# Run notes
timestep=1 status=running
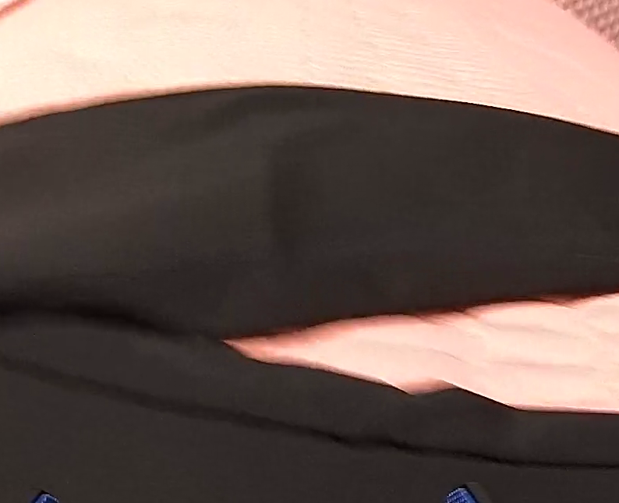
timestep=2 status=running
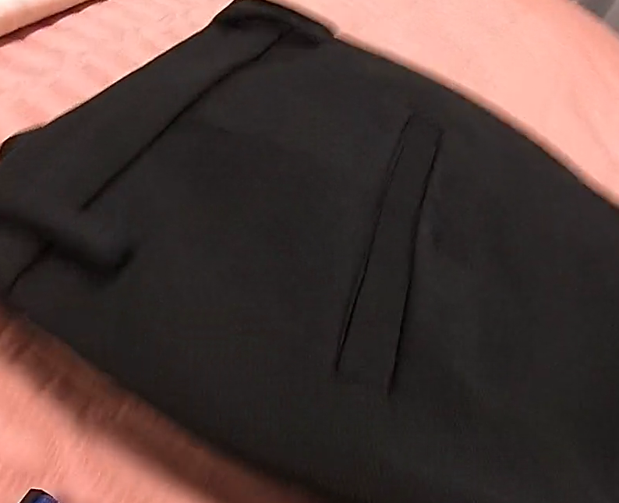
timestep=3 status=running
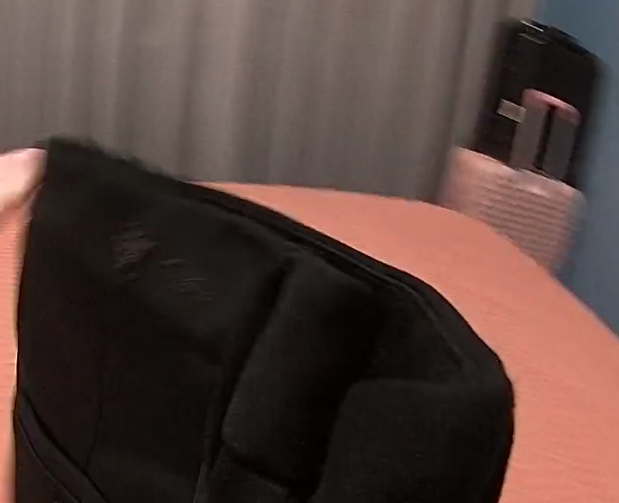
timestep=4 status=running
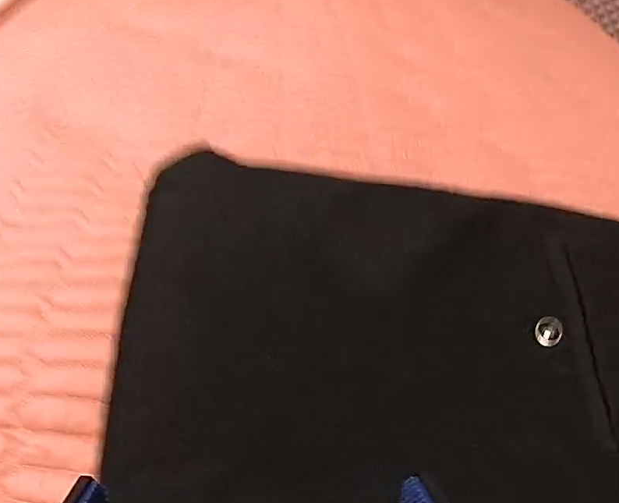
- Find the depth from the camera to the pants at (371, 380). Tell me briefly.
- The depth of the pants at (371, 380) is 17.0 centimetres.
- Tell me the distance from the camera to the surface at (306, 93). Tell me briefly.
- The surface at (306, 93) is at a depth of 33.2 centimetres.
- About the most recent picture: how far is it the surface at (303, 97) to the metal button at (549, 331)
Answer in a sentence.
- The estimated distance from the metal button at (549, 331) to the surface at (303, 97) is 22.2 centimetres.
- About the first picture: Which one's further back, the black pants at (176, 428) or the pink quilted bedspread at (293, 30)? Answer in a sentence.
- Of the pair the black pants at (176, 428) and the pink quilted bedspread at (293, 30), the one farther out is the pink quilted bedspread.
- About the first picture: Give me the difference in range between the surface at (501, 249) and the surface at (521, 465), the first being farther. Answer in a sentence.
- How much farther the surface at (501, 249) is than the surface at (521, 465) from the camera: 7.8 centimetres.
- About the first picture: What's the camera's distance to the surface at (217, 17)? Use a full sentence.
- The camera's distance to the surface at (217, 17) comes out to 46.8 centimetres.
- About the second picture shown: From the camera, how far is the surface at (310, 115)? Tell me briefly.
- The surface at (310, 115) is at a depth of 18.7 centimetres.
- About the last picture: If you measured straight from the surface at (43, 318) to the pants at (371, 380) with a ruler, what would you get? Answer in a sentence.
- The real-world distance between the surface at (43, 318) and the pants at (371, 380) is approximately 13.4 centimetres.
